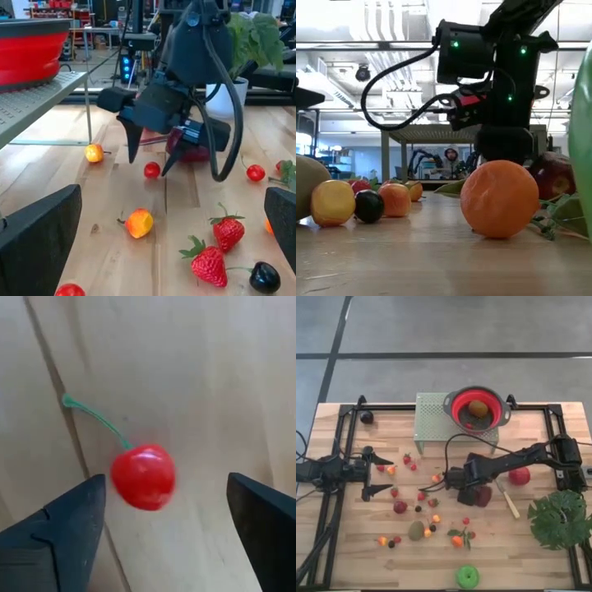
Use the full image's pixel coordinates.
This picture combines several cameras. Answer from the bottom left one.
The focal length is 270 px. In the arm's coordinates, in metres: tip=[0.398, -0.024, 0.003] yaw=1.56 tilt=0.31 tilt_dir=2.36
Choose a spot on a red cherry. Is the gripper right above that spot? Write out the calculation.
Red cherry: at (142, 477)
Going straight down, the gripper lands at: (172, 488)
Offset right in the image ≈ -0.013 m
Offset up in the image ≈ 0.006 m
Image right, in the arm's axes = (cos(yaw), sin(yaw)) = (cos(1.56), sin(1.56)) = (0.011, 1.000)
Image up, in the arm's axes = (-sin(yaw), cos(yaw)) = (-1.000, 0.011)
Move = offset right × image right + offset up × image up = -0.013 × (0.011, 1.000) + 0.006 × (-1.000, 0.011) = (-0.006, -0.013) m
New position = tip + move = (0.398, -0.024) + (-0.006, -0.013) = (0.392, -0.037) m
Length of the move = √((-0.006)² + (-0.013)²) = 0.014 m
Lined up (within 0.02 m)? 0.014 < 0.02, so yes
